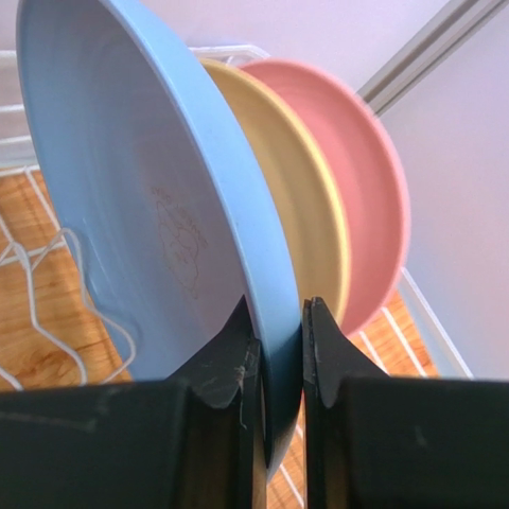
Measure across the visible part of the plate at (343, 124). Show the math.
Actual span ≈ 14.8 cm
Edges: (301, 63), (389, 295)
Span in the image = √((389 - 301)² + (295 - 63)²) = 248 px
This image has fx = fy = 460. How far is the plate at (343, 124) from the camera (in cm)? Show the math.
Depth = focal length · actual span / span in the image = 460 · 14.8 / 248 = 27.5 cm
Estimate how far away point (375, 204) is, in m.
0.272
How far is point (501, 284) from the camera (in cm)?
47.6
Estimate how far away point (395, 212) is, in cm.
26.2
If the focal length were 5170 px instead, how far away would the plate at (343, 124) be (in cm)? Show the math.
Depth = focal length · actual span / span in the image = 5170 · 14.8 / 248 = 308.5 cm
